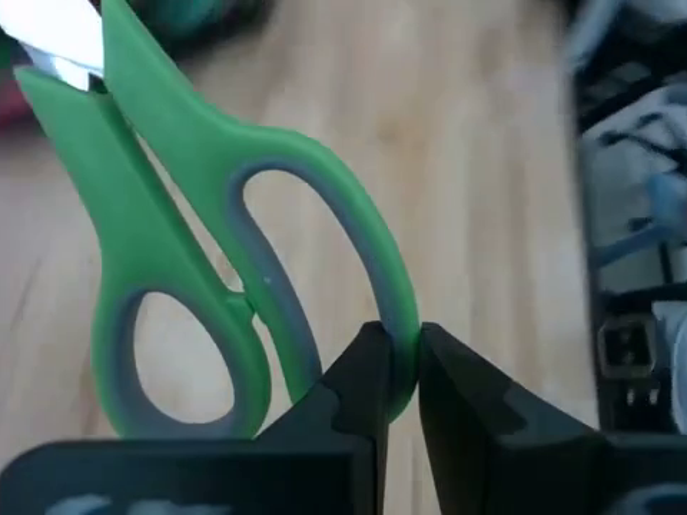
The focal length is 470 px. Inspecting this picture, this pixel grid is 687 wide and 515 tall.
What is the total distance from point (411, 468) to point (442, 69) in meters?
0.327

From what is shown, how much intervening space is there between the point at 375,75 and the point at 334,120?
0.064 meters

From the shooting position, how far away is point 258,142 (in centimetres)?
8.5

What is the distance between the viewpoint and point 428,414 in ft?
0.305

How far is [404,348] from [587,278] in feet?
1.285

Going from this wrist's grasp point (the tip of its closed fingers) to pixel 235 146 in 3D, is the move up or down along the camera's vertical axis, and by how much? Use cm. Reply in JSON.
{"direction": "up", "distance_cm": 4.0}

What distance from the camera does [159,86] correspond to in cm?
8.2

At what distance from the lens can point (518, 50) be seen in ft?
1.535

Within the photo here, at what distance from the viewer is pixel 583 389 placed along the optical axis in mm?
383

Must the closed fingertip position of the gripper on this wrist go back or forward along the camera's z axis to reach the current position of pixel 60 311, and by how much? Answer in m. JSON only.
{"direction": "forward", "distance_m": 0.124}

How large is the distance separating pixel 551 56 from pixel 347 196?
1.665 feet

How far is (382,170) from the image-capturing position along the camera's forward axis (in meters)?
0.348

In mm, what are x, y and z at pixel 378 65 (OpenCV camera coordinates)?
(29, -156, 375)

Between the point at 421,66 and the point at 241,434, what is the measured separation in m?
0.374

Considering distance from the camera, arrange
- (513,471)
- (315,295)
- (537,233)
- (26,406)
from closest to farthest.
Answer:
(513,471) → (26,406) → (315,295) → (537,233)

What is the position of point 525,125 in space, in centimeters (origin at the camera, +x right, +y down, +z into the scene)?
(17.6, -12.8, 44.1)

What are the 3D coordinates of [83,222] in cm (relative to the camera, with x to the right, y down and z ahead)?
(-13.7, -1.9, 24.8)

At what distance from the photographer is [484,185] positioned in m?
0.394

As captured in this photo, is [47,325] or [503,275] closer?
[47,325]

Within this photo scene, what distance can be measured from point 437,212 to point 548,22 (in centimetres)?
31.3

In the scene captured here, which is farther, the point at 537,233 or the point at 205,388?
the point at 537,233

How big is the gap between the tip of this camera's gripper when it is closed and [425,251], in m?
0.244

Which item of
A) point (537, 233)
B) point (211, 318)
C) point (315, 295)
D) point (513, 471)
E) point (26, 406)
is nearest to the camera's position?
point (513, 471)

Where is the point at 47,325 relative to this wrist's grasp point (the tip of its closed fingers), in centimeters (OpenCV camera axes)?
(-15.8, 1.3, 12.0)

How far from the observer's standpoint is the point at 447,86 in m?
0.405

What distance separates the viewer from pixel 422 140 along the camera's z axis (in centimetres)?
37.5

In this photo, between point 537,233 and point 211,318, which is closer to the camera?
point 211,318
